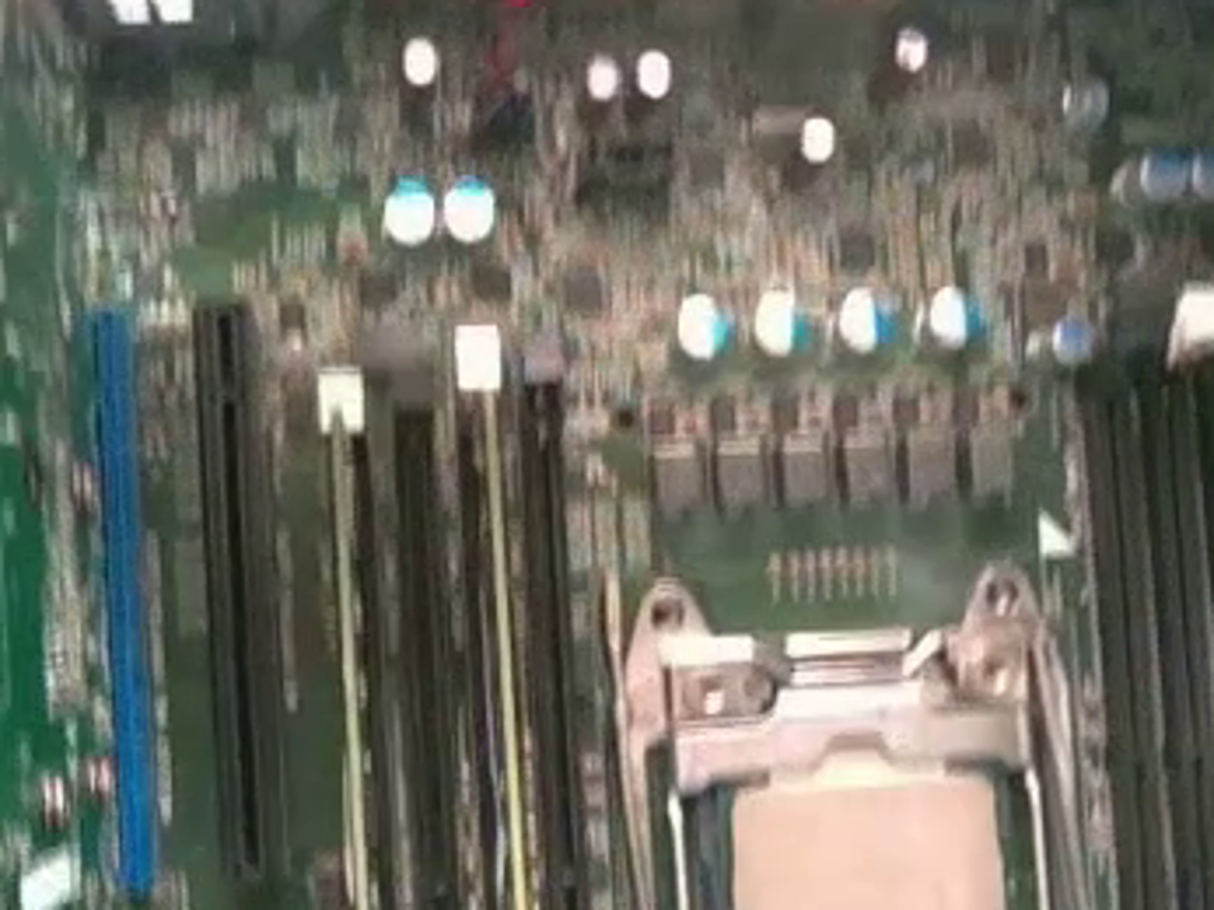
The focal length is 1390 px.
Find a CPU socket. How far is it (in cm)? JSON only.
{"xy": [855, 796], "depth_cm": 22.0}
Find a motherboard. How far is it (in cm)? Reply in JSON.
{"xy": [194, 635], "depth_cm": 22.0}
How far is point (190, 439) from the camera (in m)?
0.221
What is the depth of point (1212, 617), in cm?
23.1
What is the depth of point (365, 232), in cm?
22.5
